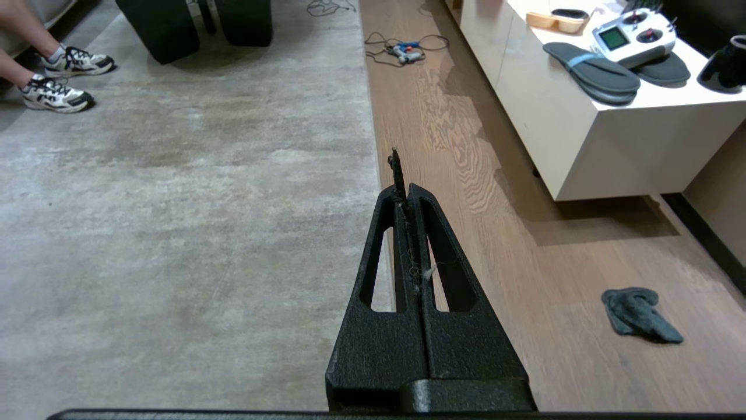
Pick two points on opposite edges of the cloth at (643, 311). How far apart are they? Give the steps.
Physical size ~ 11.8 cm
Opposite edges: (638, 336), (648, 288)
Apparent size = sqrt((648 - 638)**2 + (336 - 288)**2) = 49 px
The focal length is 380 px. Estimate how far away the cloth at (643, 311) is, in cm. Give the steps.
Depth = focal length * physical size / apparent size = 380 * 11.8 / 49 = 91.5 cm
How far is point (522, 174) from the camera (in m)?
1.259
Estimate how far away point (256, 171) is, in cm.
127.9
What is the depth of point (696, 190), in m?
1.065
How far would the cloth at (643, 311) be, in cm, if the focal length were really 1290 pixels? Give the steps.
Depth = focal length * physical size / apparent size = 1290 * 11.8 / 49 = 310.7 cm
